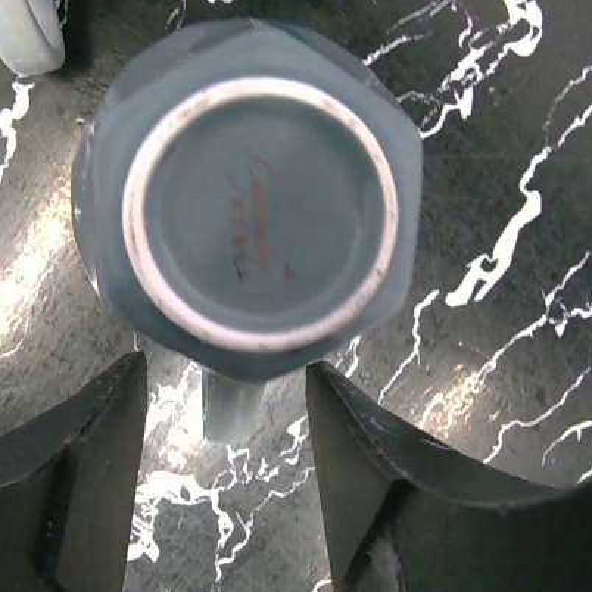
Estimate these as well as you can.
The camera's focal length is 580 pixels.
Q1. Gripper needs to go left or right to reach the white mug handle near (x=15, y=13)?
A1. My answer: left.

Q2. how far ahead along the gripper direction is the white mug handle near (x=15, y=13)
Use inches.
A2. 2.6 in or so.

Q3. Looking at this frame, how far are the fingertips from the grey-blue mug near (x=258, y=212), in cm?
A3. Something like 6.2 cm.

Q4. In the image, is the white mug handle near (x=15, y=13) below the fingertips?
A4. No.

